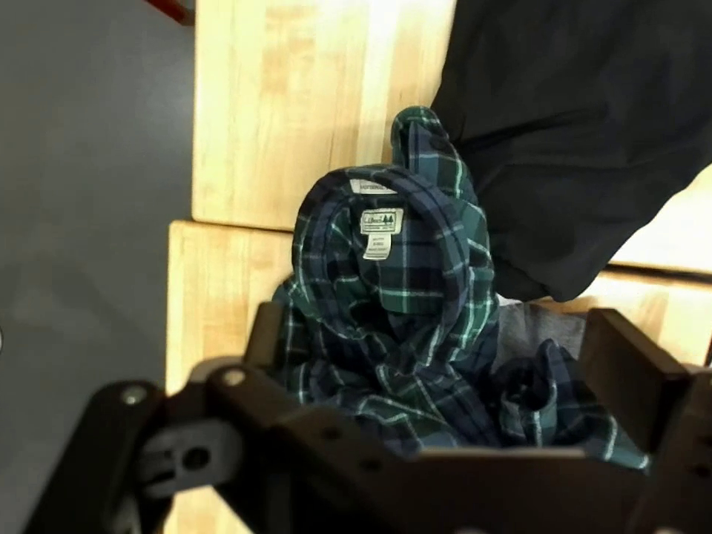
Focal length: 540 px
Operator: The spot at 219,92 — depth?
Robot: 57.0 centimetres
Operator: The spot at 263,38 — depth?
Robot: 55.2 centimetres
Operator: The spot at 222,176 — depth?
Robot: 59.1 centimetres
